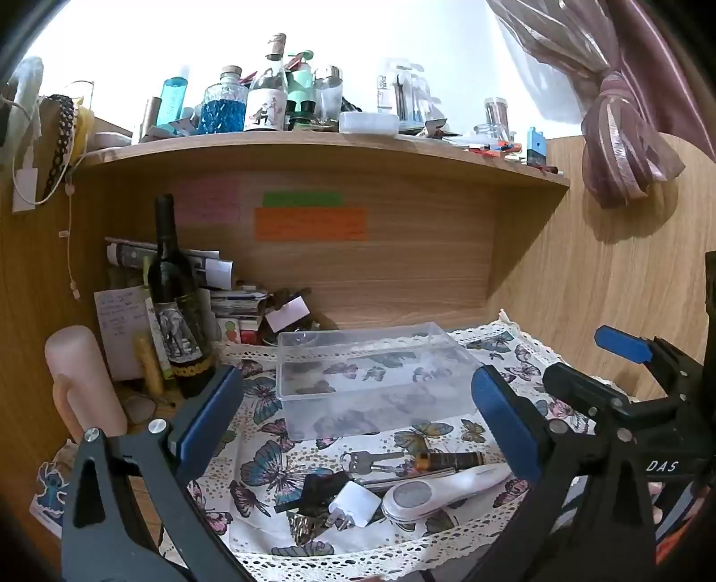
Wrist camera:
**Question:** How much more remote from the camera is the spot at pixel column 178, row 301 than the white plug adapter at pixel column 354, row 504?
**Answer:** 110 mm

**Question:** Locate a shelf and estimate the distance from the camera (millimeters).
**Answer:** column 313, row 148, 281 mm

**Question:** Point to the butterfly cloth, then give the depth in millimeters.
**Answer:** column 278, row 452, 260 mm

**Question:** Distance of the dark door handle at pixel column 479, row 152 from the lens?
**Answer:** This photo doesn't show any dark door handle.

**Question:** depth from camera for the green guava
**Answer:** I can't see the green guava here.

